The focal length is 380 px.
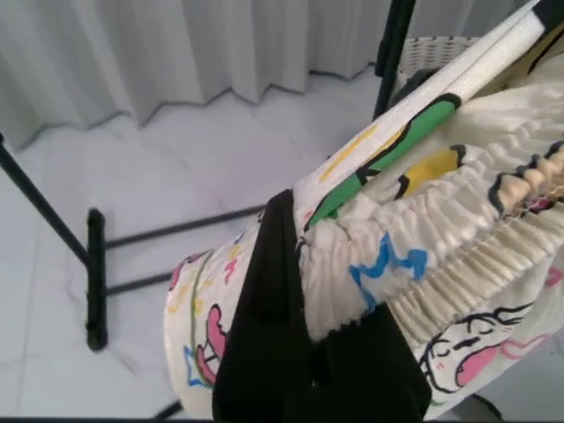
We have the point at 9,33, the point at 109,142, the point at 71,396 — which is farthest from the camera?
the point at 109,142

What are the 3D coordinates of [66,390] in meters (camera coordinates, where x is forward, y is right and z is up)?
(0.782, -0.461, -0.384)

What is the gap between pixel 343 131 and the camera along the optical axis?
1.317m

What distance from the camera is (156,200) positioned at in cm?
111.9

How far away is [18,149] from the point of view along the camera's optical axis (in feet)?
4.004

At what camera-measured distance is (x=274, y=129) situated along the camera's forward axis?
1318mm

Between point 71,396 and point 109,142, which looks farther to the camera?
point 109,142

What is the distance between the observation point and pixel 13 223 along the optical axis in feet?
3.431

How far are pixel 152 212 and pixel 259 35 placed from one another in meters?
0.656

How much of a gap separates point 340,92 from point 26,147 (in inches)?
44.44

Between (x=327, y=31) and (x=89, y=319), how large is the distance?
1.166 metres

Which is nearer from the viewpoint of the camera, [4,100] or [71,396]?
[71,396]

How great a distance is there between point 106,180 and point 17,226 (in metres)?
0.277

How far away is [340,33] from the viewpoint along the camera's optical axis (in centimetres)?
133.9

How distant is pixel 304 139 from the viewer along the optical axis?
1.291 metres

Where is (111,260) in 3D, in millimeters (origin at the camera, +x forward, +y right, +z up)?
(983, -453, -130)

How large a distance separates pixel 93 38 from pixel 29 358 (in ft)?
2.936

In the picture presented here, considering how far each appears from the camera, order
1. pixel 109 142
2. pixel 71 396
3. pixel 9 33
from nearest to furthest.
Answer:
pixel 71 396 < pixel 9 33 < pixel 109 142

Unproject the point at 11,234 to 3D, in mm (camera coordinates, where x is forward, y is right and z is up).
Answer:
(1026, -763, -65)

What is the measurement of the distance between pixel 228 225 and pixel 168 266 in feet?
0.650

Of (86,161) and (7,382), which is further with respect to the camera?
(86,161)

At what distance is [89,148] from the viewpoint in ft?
4.077

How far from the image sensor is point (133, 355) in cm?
83.5
